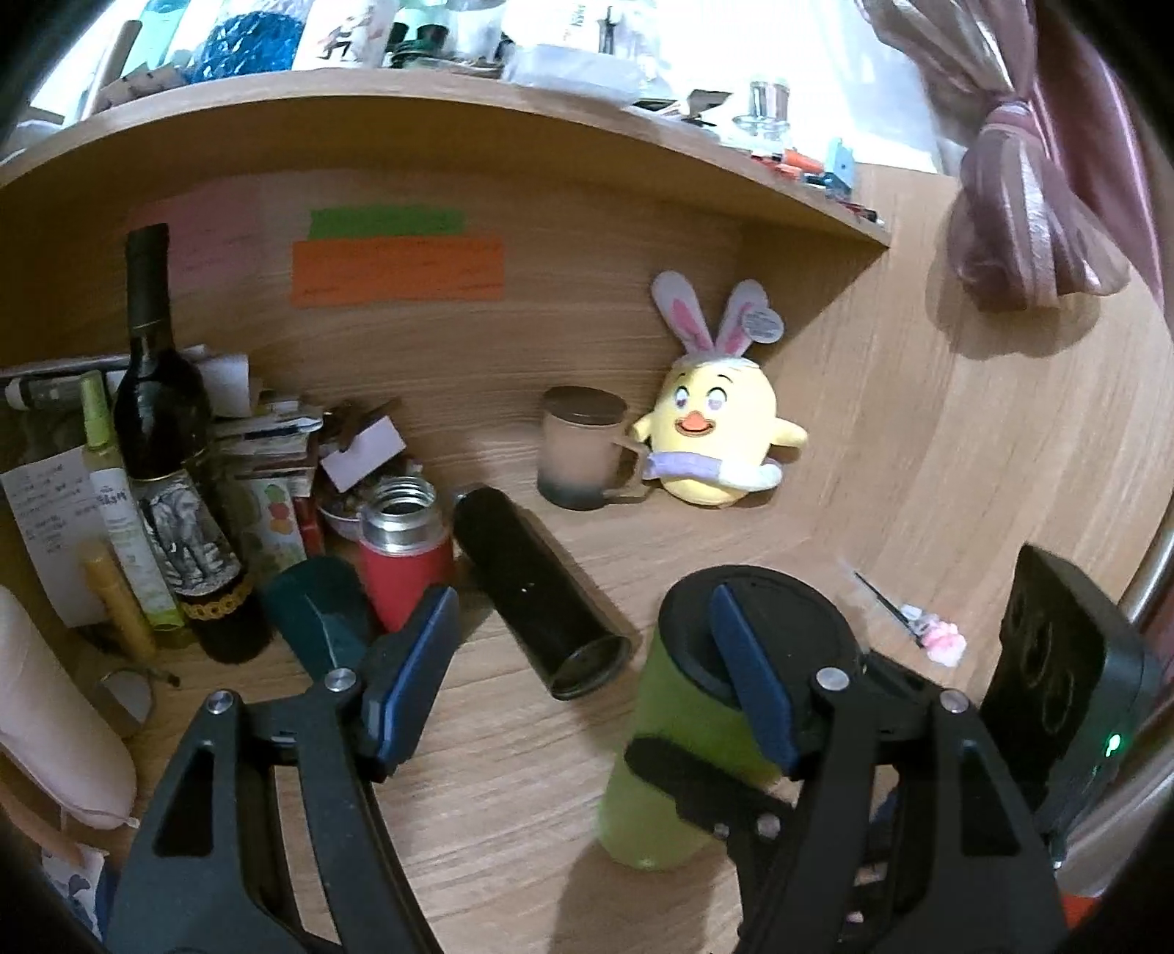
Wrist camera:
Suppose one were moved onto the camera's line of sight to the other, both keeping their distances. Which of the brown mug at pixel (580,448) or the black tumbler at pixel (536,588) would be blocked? the brown mug
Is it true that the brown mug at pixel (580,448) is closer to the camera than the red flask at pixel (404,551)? no
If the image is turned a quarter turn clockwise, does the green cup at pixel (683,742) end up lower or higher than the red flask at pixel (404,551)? lower
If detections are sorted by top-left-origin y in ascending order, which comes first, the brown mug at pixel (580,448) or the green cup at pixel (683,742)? the brown mug
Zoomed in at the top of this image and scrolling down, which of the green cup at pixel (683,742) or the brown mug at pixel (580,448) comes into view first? the brown mug
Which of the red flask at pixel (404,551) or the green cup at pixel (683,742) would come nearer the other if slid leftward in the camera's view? the green cup
